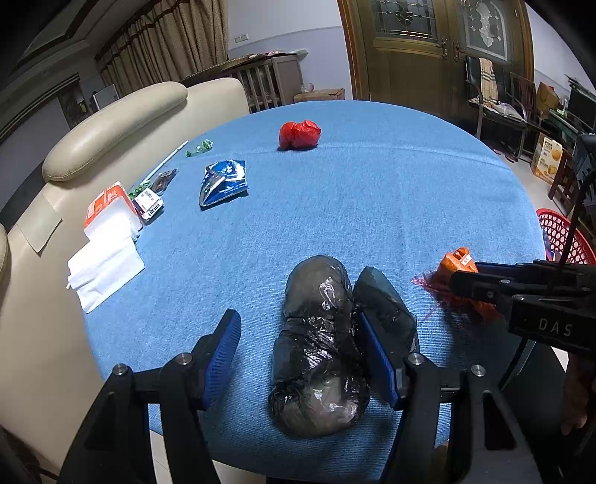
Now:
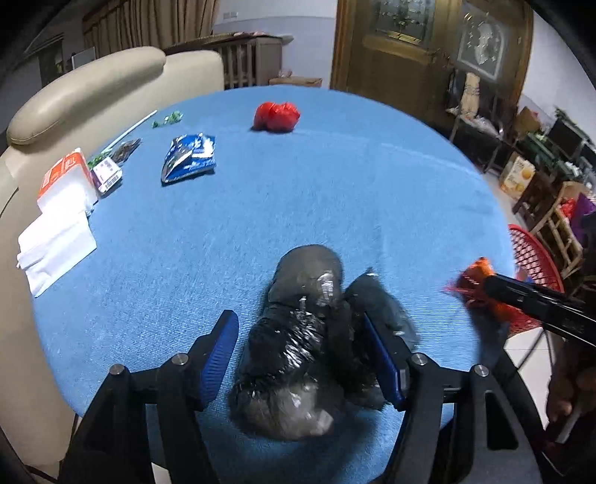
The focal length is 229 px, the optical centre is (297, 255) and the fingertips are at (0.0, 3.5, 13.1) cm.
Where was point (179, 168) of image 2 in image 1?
[215, 193]
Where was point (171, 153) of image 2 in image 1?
[206, 180]
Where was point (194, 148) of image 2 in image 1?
[226, 173]
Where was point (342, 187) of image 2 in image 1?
[366, 193]
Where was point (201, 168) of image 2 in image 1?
[235, 191]
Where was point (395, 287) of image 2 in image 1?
[418, 283]
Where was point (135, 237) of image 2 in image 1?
[178, 256]
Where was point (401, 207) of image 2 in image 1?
[423, 205]
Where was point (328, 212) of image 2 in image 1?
[353, 218]
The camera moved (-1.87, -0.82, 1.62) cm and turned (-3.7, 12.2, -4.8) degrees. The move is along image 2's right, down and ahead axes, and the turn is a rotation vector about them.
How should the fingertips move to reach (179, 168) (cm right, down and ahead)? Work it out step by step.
Same point in image 1: (215, 193)
Lens distortion: too large to triangulate
Estimated depth ≈ 24.5 cm
Right of the camera ≈ -14.8 cm
Down from the camera ≈ -11.0 cm
From the fingertips = (right, down, depth) - fingertips = (-14.8, -11.0, 24.5) - (0.0, 3.5, 13.1) = (-14.8, -14.5, 11.4) cm
If I closed now, would that point be between the fingertips? no
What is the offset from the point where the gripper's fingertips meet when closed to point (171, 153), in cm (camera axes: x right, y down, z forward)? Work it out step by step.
Same point in image 1: (206, 180)
Lens distortion: too large to triangulate
Estimated depth ≈ 24.4 cm
Right of the camera ≈ -16.3 cm
Down from the camera ≈ -13.3 cm
From the fingertips = (right, down, depth) - fingertips = (-16.3, -13.3, 24.4) - (0.0, 3.5, 13.1) = (-16.3, -16.8, 11.3) cm
If I closed now, would that point be between the fingertips? no
